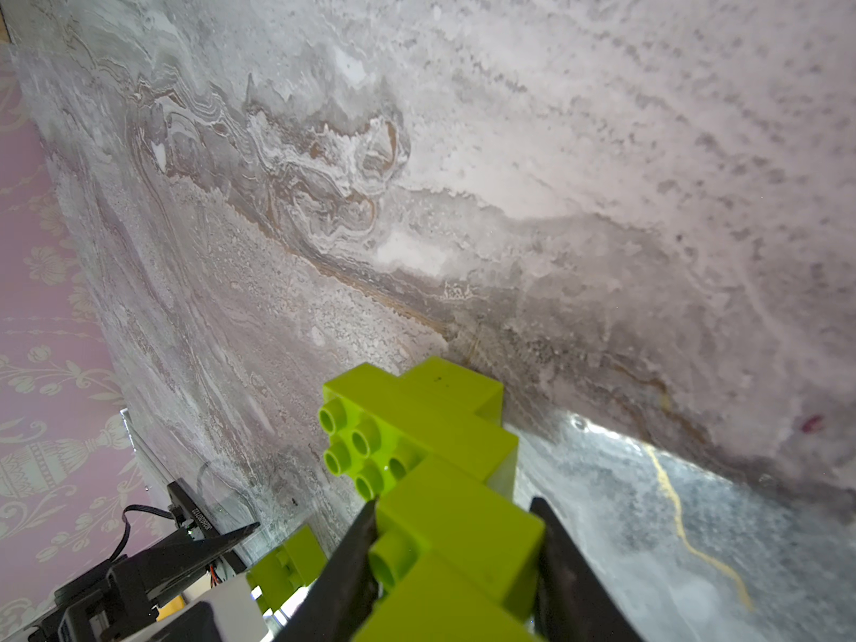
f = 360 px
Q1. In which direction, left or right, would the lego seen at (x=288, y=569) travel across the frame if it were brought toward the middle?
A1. right

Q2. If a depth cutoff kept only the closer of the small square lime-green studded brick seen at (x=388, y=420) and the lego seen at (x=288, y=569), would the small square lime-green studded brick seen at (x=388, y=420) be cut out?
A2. no

